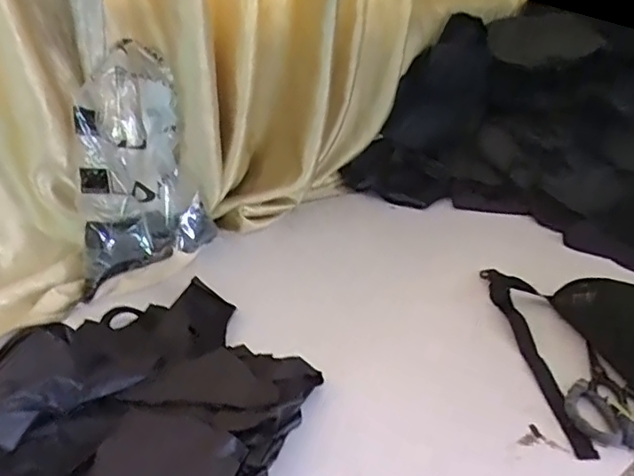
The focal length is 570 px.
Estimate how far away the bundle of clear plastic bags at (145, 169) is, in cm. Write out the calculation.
Endpoints: (129, 39), (142, 268)
True size: about 38.2 cm
Apparent size = sqrt((142 - 129)^2 + (268 - 39)^2) = 229 px
Depth = focal length * true size / apparent size = 570 * 38.2 / 229 = 95.1 cm
